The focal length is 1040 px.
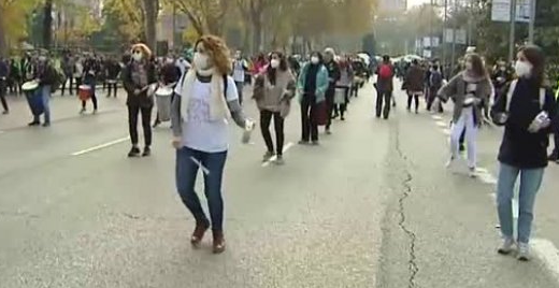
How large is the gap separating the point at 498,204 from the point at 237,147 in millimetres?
9269

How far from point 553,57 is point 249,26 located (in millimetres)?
32939

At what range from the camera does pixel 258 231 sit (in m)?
9.22

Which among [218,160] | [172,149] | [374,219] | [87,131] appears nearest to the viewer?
[218,160]

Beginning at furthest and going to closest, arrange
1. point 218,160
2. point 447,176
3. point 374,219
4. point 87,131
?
point 87,131
point 447,176
point 374,219
point 218,160

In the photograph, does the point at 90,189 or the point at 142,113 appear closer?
the point at 90,189

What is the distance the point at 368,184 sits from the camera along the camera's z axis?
12.9 metres

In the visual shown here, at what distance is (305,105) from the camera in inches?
715

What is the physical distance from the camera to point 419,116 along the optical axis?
29.6 metres

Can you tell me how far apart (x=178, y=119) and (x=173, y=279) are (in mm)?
1523

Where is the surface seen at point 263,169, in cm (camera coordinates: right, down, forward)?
(-21, 35, 1427)

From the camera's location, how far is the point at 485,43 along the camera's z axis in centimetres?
5611

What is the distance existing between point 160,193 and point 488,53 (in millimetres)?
45972

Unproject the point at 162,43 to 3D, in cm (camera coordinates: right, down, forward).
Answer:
(-717, -617, 6376)

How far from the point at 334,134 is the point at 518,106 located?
1273cm

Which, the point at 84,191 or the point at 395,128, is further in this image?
the point at 395,128

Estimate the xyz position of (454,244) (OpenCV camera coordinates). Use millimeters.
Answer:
(1486, 855, 8860)

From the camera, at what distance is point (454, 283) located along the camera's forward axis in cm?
734

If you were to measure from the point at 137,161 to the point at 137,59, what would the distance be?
1667mm

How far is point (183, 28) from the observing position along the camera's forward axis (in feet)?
248

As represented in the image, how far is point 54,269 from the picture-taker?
753cm

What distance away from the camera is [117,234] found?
8.92 metres

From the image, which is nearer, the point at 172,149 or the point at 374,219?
the point at 374,219
